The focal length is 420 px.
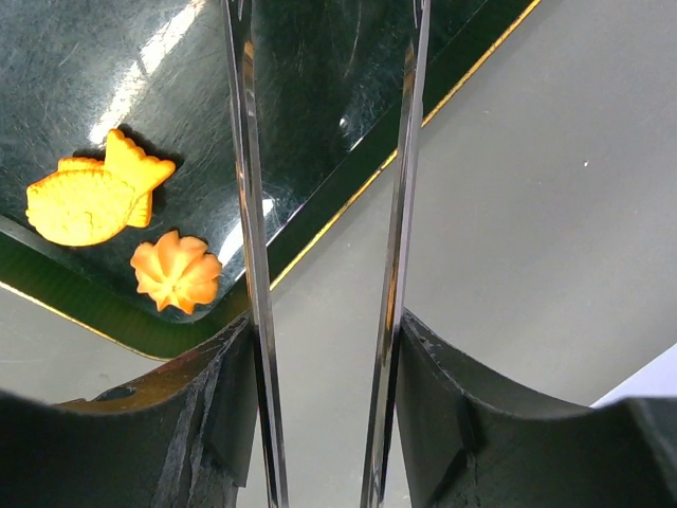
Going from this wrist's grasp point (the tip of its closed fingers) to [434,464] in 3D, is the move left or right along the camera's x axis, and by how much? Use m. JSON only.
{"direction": "right", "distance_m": 0.023}

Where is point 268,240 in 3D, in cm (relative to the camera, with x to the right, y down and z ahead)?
(-3.5, -0.8, 20.9)

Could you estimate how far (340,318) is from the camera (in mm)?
242

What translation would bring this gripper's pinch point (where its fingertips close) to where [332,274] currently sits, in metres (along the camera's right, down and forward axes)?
(0.001, -0.011, 0.079)

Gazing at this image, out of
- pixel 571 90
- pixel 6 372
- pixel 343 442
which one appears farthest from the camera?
pixel 343 442

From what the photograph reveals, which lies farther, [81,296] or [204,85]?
[81,296]

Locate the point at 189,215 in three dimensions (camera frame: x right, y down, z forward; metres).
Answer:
(-0.071, -0.020, 0.197)

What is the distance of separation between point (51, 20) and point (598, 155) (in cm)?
25.5

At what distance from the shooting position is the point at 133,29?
160 millimetres

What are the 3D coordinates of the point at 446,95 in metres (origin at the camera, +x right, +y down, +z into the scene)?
(0.044, -0.066, 0.168)

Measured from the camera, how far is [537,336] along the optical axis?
0.271 metres

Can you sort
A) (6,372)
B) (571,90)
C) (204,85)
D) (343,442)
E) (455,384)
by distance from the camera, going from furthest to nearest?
(343,442)
(6,372)
(571,90)
(204,85)
(455,384)

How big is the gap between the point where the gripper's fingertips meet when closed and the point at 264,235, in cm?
7.4

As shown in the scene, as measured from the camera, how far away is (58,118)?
171 mm

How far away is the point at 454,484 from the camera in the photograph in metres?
0.072

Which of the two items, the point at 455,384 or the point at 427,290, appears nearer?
the point at 455,384

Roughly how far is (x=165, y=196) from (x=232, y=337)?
11.1 cm

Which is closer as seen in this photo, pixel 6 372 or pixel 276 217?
pixel 276 217

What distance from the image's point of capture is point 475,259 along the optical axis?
23.6cm

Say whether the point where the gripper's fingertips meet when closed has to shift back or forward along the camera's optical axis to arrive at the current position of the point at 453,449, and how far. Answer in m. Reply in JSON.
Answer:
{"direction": "back", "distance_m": 0.079}

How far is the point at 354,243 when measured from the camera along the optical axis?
22.1 cm

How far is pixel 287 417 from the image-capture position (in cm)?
27.5

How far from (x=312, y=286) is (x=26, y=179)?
14.2 centimetres

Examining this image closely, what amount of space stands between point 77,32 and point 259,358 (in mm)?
144

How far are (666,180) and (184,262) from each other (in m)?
0.262

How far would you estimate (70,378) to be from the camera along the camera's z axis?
0.783 ft

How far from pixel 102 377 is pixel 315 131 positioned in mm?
188
